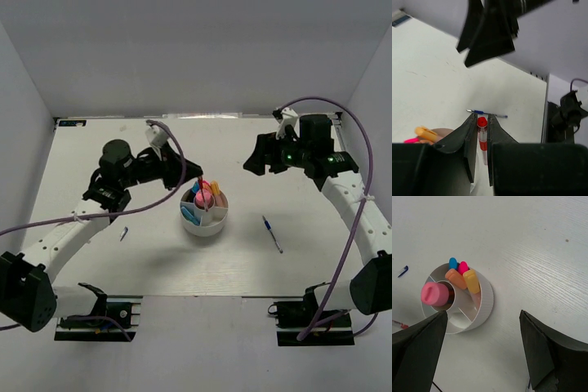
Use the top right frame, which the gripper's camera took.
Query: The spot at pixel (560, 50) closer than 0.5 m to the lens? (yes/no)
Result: no
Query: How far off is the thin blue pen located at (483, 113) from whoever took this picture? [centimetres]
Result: 51.0 cm
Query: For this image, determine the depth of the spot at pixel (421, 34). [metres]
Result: 0.647 m
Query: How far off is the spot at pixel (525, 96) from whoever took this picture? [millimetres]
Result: 627 mm
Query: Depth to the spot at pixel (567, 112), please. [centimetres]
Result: 48.5 cm
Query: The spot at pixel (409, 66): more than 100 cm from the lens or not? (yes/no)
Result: no
